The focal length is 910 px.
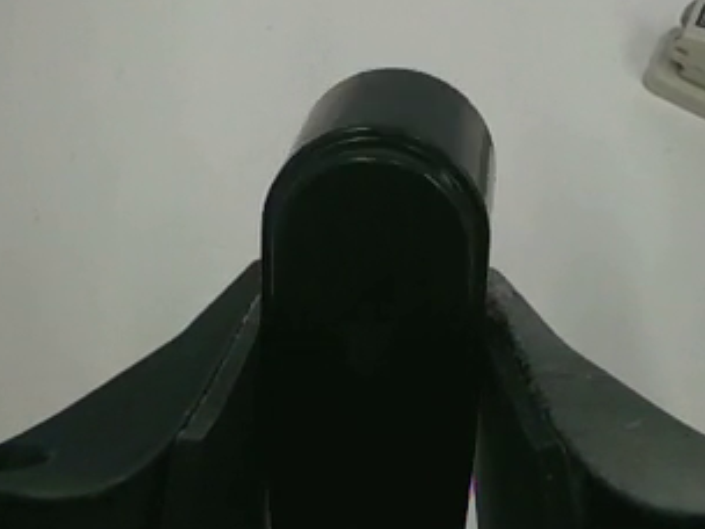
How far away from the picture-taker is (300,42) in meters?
0.359

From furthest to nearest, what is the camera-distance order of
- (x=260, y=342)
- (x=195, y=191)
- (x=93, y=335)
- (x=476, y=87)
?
(x=476, y=87) → (x=195, y=191) → (x=93, y=335) → (x=260, y=342)

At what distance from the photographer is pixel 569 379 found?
0.319 feet

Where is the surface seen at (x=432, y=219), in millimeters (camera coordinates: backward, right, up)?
(-103, 9, 5)

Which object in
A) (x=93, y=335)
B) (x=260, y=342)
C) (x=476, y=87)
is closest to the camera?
(x=260, y=342)

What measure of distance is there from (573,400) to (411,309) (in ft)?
0.079

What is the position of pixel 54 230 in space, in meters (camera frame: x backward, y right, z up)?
(-0.322, -0.105, 0.012)

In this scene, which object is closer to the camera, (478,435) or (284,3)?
(478,435)

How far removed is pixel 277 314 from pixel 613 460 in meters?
0.048

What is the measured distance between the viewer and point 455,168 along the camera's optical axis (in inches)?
4.07

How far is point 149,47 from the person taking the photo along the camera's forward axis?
0.354 m

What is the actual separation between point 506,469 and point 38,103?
11.32 inches

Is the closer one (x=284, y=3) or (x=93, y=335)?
(x=93, y=335)

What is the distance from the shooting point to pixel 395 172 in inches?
4.00

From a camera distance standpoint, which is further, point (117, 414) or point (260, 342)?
point (260, 342)

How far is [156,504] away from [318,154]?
47 mm

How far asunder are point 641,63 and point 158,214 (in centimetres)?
20.3

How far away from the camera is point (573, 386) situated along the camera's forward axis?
0.312 ft

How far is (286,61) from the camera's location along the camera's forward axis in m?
0.355

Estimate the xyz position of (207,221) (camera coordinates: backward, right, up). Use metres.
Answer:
(-0.327, -0.052, 0.016)

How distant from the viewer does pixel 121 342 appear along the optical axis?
30.8 cm

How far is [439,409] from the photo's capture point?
0.371ft
